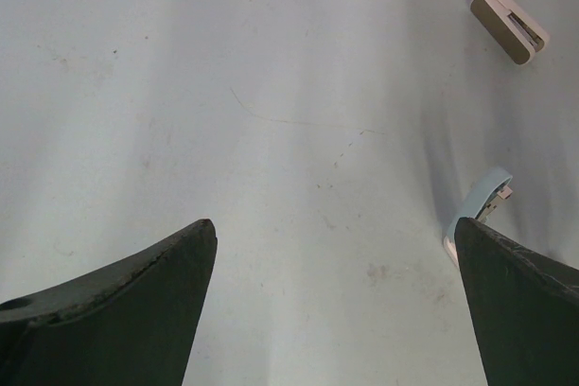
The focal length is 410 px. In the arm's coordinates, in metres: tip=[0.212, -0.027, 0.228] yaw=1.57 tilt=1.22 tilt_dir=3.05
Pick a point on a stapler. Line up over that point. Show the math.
Stapler: at (520, 36)
Spot straight below the gripper: (273, 277)
Error right in the image ~ 0.281 m
Error up in the image ~ 0.289 m
Image right, in the arm's axes = (cos(yaw), sin(yaw)) = (cos(1.57), sin(1.57)) = (0.001, 1.000)
Image up, in the arm's axes = (-sin(yaw), cos(yaw)) = (-1.000, 0.001)
Move = error right * image right + error up * image up = 0.281 * (0.001, 1.000) + 0.289 * (-1.000, 0.001) = (-0.289, 0.281) m
Goal = tip + move = (0.212, -0.027) + (-0.289, 0.281) = (-0.077, 0.254) m
Distance to move = sqrt((-0.289)**2 + 0.281**2) = 0.403 m
Lined up already (within 0.02 m)? 0.403 >= 0.02, so no
